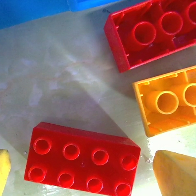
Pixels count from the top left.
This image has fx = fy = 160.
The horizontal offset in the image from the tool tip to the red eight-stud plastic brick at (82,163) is 1 mm right.
